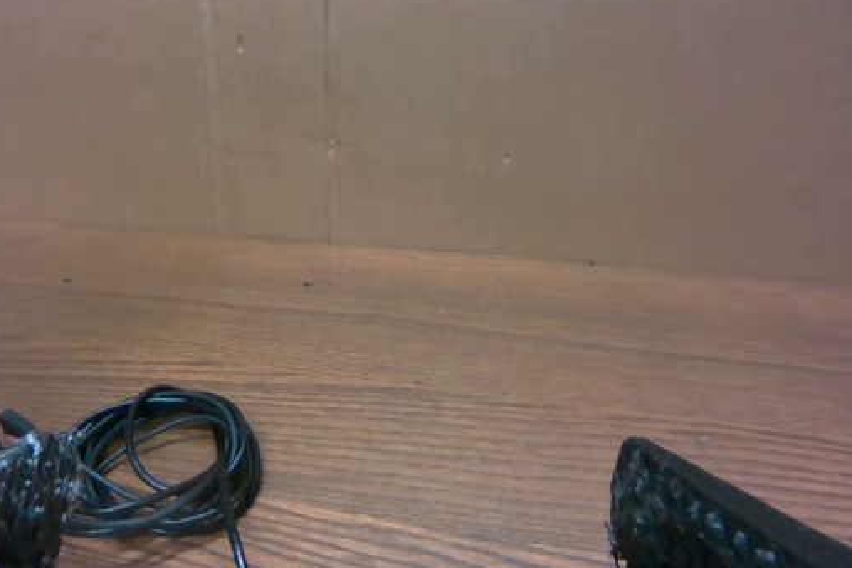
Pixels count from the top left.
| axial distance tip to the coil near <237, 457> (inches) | 6.6 |
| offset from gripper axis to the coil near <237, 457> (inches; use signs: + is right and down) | -2.6, 6.4 |
